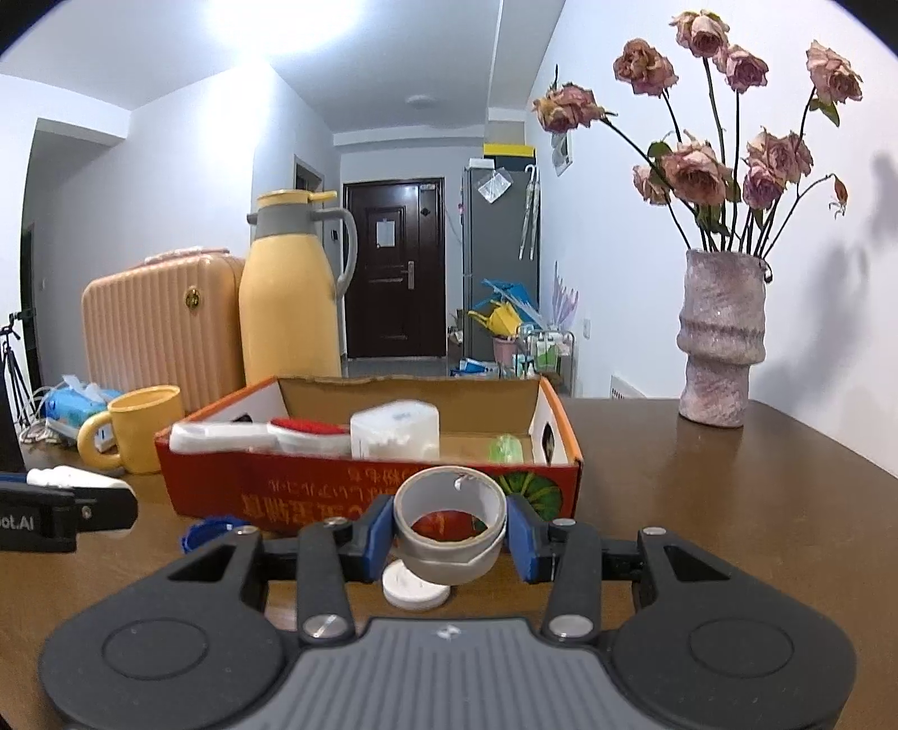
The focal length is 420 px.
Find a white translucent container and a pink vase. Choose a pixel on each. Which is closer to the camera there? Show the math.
White translucent container: pixel (400, 429), depth ≈ 28.3 cm
Pink vase: pixel (722, 318), depth ≈ 45.2 cm
Comparison: 28.3 < 45.2
Answer: white translucent container
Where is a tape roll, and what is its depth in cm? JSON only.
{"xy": [441, 487], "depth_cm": 15.7}
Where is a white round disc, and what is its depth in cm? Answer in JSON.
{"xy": [407, 591], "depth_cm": 22.5}
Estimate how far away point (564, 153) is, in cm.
187.5
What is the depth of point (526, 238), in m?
2.864
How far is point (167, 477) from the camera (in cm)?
28.8
